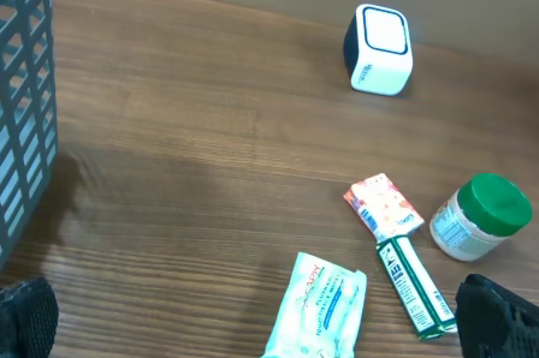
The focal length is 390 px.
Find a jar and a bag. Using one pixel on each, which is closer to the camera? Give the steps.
Jar: pixel (486, 212), depth ≈ 37.5 cm
Bag: pixel (309, 348), depth ≈ 30.7 cm
Compare the depths: 30.7 < 37.5
Closer: bag
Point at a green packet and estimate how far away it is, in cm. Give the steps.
Location: (432, 318)
Edges: (399, 296), (431, 281)
Apparent size = sqrt((431 - 399)^2 + (296 - 281)^2) = 35 px
Physical size ≈ 3.3 cm
Depth = focal length * physical size / apparent size = 390 * 3.3 / 35 = 36.8 cm
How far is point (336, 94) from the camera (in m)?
0.593
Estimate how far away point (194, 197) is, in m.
0.414
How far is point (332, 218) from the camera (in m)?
0.437
